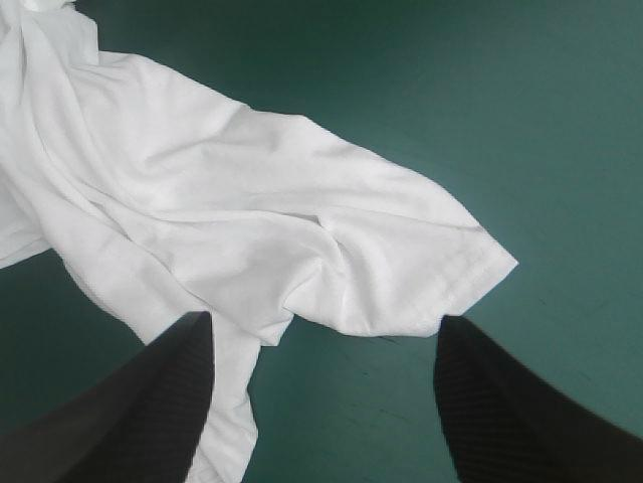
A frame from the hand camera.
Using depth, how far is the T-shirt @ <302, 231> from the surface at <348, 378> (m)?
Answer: 0.097 meters
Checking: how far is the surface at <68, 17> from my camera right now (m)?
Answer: 0.326 meters
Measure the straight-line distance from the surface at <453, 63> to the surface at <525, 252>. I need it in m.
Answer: 0.134 meters
